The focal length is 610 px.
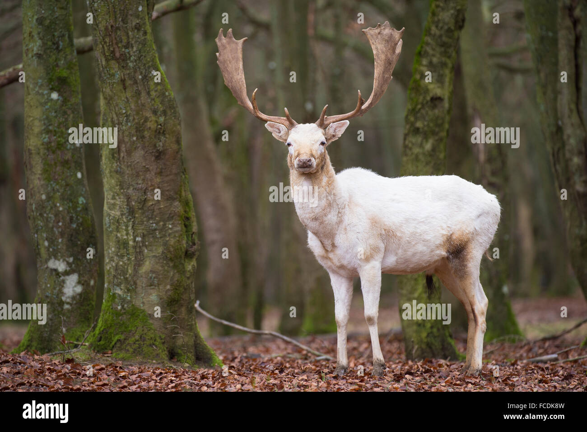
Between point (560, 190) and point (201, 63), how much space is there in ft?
37.2

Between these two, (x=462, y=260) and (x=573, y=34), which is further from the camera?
(x=573, y=34)

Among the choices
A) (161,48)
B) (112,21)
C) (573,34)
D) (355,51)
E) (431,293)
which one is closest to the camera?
(112,21)

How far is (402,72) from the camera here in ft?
50.8

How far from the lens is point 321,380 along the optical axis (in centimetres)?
676

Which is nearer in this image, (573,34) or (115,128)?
(115,128)

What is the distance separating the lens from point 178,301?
7473mm

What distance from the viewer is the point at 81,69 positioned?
1255cm

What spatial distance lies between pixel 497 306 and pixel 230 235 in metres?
7.11

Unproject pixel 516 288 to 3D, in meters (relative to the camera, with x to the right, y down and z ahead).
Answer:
(10.06, 3.27, 27.55)

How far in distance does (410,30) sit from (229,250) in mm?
7243

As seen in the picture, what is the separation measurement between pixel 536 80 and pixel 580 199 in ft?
7.86

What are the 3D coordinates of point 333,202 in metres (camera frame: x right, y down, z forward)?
(0.48, -0.17, 7.38)

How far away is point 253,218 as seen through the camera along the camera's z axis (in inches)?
915

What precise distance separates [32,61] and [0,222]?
18.3 meters

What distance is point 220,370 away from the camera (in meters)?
7.46

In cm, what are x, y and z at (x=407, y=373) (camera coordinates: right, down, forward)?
(138, 190, 738)

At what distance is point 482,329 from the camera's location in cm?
782

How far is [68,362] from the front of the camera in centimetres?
694

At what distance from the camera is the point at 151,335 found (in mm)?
7320

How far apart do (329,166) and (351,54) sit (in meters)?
17.7
